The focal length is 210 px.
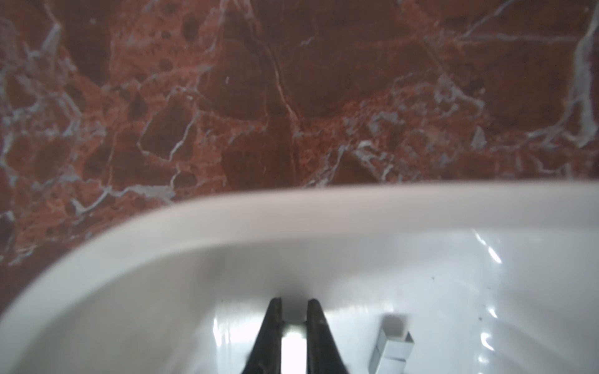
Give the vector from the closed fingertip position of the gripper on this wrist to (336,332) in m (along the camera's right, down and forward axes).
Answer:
(0.022, 0.014, 0.006)

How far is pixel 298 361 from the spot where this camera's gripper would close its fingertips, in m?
0.027

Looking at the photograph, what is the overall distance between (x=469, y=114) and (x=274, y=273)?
10.8cm

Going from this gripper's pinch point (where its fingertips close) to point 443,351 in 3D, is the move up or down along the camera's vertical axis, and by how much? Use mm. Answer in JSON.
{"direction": "down", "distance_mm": 23}

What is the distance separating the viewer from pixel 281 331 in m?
0.076

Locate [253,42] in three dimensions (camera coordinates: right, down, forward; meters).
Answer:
(-0.015, -0.055, 0.085)

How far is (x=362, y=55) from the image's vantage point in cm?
8.7

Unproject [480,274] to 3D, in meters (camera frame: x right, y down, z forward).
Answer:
(0.087, 0.037, 0.097)

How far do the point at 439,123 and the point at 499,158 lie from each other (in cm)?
3.2

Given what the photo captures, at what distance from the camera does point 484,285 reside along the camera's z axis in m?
0.097

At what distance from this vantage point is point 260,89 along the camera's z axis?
0.088 meters

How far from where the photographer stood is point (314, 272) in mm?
97

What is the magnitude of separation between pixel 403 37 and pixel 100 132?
0.131 meters

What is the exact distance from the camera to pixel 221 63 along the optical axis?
0.086m

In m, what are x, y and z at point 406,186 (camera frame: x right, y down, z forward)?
(0.052, -0.001, 0.095)

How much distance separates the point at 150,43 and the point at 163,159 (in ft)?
0.141

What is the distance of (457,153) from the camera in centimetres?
9.3

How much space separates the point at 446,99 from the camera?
0.295ft

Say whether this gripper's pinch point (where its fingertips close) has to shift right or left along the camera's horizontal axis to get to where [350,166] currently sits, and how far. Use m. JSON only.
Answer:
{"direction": "right", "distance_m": 0.027}

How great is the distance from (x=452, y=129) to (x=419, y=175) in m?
0.023

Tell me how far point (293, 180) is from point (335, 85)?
4.1 cm

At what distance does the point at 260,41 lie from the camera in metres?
0.085
